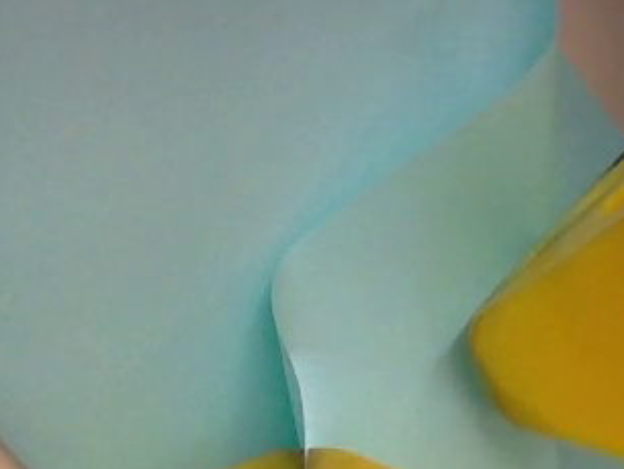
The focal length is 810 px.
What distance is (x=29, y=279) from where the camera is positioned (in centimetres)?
8.7

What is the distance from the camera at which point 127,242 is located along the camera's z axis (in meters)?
0.093

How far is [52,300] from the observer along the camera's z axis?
0.088m

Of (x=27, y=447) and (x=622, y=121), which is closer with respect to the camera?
(x=27, y=447)

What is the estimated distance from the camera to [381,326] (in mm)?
105

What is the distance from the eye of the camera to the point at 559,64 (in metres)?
0.130

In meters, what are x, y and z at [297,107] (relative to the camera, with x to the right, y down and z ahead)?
(-0.002, -0.017, 0.106)

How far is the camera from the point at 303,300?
102 millimetres

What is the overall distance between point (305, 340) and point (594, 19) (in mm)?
78

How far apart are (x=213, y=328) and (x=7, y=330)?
0.077ft

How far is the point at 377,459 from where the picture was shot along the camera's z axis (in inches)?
4.03

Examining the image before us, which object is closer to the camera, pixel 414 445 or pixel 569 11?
pixel 414 445

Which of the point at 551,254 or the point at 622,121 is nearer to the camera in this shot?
the point at 551,254

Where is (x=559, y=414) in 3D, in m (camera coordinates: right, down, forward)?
(0.028, 0.020, 0.093)

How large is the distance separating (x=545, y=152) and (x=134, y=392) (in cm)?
7.3

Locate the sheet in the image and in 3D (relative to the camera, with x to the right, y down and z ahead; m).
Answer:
(48, 11), at (-0.031, -0.026, 0.091)

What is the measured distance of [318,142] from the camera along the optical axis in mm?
107

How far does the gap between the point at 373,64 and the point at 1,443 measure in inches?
2.66
